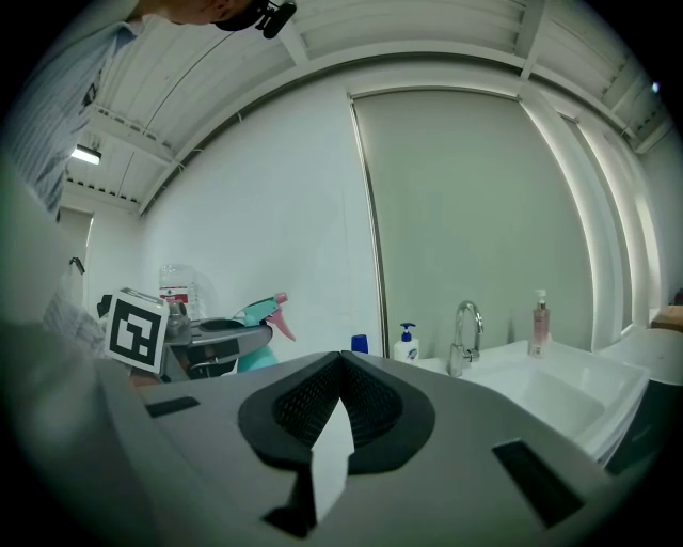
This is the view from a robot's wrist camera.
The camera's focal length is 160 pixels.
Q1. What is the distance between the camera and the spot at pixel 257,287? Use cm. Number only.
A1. 74.7

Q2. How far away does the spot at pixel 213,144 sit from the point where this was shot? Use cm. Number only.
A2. 115.2

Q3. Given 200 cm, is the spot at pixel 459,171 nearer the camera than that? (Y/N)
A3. Y

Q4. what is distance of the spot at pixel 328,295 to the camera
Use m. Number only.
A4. 0.633

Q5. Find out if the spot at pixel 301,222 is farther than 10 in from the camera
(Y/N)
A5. Y

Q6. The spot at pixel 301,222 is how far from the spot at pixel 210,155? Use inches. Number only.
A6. 59.8

